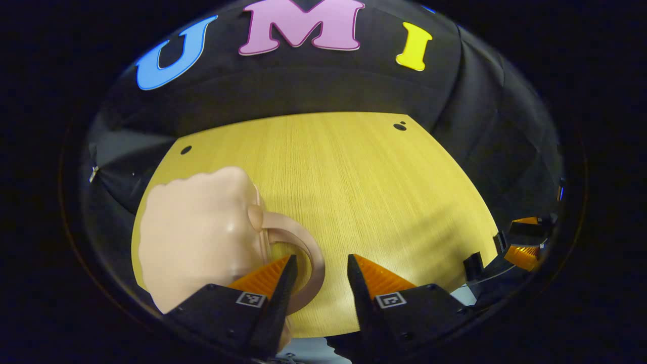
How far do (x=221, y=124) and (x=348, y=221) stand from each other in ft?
2.057

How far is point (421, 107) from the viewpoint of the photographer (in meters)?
0.614

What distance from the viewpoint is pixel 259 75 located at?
37.3 cm

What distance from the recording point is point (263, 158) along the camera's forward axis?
43.0 centimetres

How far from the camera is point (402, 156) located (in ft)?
1.517

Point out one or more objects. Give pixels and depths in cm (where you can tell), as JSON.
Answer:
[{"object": "yellow wooden table", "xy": [364, 182], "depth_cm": 38.7}, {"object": "small peach-pink suitcase", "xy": [197, 232]}]

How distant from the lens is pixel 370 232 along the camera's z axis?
301 millimetres

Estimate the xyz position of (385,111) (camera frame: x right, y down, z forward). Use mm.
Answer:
(266, -378, 637)

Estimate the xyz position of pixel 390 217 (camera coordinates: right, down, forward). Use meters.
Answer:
(0.134, 0.077, 0.323)

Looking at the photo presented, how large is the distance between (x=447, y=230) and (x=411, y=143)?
0.368 metres

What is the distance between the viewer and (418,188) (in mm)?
380

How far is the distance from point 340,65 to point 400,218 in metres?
0.550

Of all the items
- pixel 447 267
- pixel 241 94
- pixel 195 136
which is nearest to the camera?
pixel 447 267

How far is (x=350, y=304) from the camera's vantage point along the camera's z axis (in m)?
0.203

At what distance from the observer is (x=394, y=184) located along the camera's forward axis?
1.265ft

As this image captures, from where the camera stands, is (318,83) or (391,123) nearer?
(318,83)

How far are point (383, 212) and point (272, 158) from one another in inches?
12.84

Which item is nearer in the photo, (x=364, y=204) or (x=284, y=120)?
(x=364, y=204)
